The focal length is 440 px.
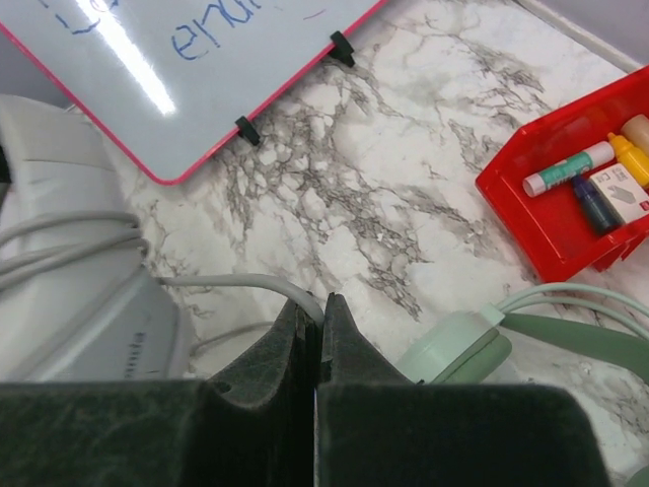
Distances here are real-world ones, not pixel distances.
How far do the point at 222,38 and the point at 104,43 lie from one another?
12.0cm

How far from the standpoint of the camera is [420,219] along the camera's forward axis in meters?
0.435

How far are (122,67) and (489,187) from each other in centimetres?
39.5

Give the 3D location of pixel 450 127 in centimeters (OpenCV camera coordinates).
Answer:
(13.6, -12.5, 46.8)

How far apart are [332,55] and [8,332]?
479mm

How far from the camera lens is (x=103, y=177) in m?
0.230

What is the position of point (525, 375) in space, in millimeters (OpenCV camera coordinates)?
(166, 109, 354)

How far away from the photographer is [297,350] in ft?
0.308

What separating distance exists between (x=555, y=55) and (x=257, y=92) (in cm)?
33.4

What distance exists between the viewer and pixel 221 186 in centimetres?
51.9

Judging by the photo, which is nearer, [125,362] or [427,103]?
[125,362]

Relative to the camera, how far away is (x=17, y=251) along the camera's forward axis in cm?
18.5

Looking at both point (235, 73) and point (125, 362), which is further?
point (235, 73)

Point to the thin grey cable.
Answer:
(240,284)

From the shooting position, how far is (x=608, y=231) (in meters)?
0.366

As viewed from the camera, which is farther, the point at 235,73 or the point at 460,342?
the point at 235,73

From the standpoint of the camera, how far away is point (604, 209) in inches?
14.58

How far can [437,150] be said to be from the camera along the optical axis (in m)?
0.461
